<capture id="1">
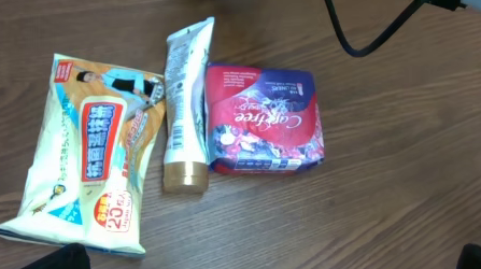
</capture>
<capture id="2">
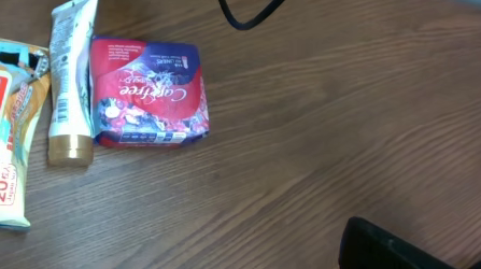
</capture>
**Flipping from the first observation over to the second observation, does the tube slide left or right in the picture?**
left

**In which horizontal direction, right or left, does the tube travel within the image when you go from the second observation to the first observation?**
right

